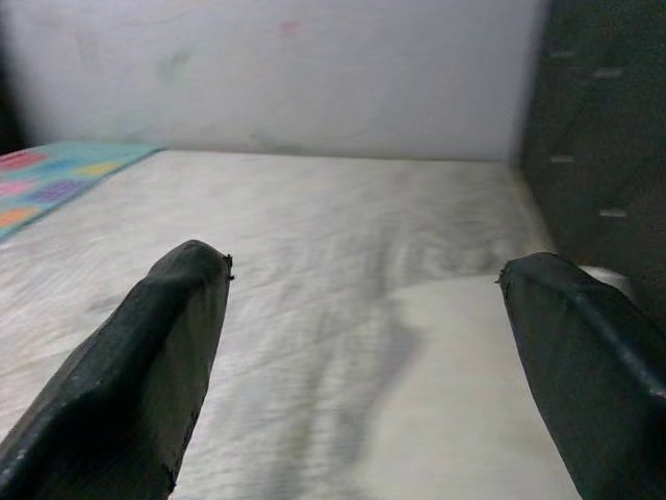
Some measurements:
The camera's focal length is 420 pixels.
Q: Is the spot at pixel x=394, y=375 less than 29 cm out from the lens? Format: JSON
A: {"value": false}
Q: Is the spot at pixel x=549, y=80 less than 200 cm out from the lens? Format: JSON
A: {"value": true}
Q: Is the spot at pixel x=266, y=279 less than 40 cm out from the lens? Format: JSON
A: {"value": false}
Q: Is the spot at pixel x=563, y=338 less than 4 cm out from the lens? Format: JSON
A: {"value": false}
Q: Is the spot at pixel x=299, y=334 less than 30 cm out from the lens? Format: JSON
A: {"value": false}
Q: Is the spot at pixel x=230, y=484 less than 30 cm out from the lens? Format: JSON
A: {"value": false}
